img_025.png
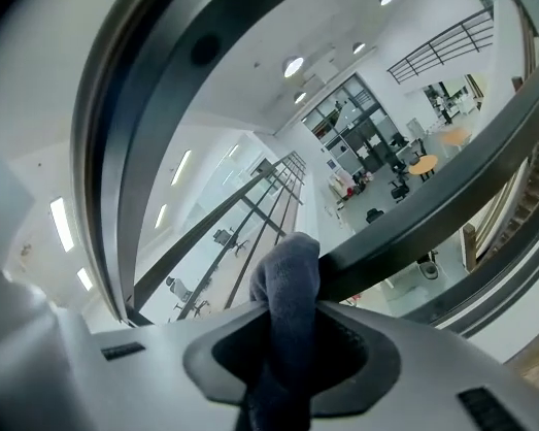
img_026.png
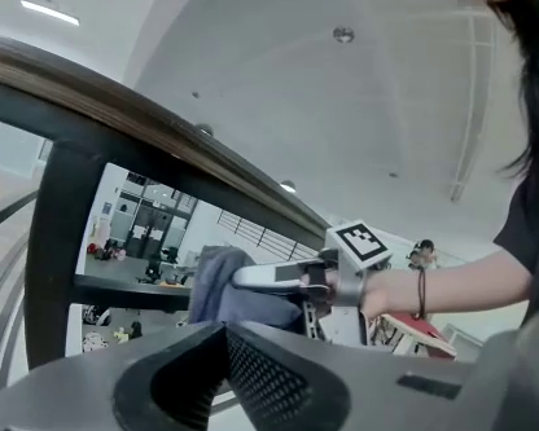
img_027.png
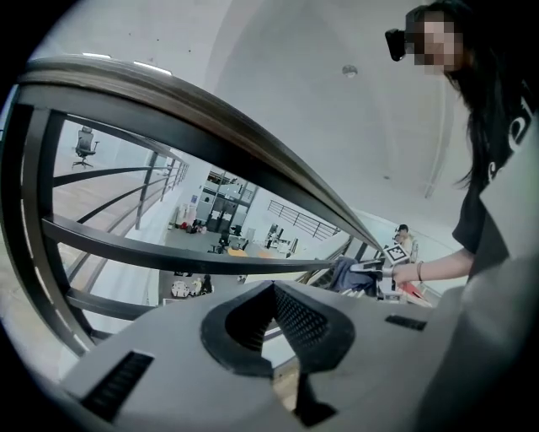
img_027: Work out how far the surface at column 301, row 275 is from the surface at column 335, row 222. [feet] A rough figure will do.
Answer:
12 feet
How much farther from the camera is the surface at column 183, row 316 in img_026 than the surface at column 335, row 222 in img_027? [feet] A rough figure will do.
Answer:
17 feet
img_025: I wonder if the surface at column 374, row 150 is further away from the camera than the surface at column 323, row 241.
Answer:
Yes
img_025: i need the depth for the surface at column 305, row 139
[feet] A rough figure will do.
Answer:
24 feet
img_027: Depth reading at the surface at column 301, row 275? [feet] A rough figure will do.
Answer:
12 feet
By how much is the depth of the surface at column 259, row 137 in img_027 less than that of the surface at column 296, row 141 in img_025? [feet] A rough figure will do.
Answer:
24 feet
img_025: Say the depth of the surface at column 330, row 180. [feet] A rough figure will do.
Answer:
25 feet
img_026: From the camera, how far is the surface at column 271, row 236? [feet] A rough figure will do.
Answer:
26 feet
